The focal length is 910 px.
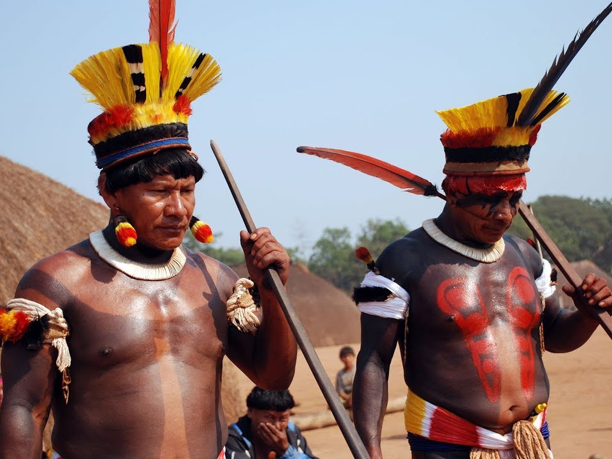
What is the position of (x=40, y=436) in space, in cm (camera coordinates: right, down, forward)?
(-89, 69, 304)

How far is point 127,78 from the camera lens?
3.23 m

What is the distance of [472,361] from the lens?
4.07 metres

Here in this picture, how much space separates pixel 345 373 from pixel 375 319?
23.6 ft

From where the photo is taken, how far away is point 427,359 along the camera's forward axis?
4131 mm

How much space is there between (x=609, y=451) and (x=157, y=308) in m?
8.44

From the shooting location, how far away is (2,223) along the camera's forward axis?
10.9 meters

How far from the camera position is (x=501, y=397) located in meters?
4.06

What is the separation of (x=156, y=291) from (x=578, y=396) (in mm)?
13870

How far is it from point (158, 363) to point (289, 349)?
495 millimetres

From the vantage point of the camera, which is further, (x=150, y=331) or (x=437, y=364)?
(x=437, y=364)

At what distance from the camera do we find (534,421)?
13.6 ft

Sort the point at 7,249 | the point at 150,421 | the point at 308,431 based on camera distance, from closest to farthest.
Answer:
the point at 150,421, the point at 7,249, the point at 308,431

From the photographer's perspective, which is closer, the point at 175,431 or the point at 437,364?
the point at 175,431

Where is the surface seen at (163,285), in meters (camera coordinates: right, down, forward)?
(-0.51, 0.20, 3.25)

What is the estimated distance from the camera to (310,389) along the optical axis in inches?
696

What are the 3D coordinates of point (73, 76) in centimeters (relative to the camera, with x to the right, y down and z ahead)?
(-84, -56, 329)

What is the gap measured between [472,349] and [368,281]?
559 mm

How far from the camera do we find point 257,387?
6.09 metres

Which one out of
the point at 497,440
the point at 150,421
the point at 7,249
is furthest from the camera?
the point at 7,249

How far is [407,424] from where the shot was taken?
4.22 metres

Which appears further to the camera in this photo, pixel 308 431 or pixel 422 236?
pixel 308 431

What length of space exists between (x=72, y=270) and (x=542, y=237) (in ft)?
7.01
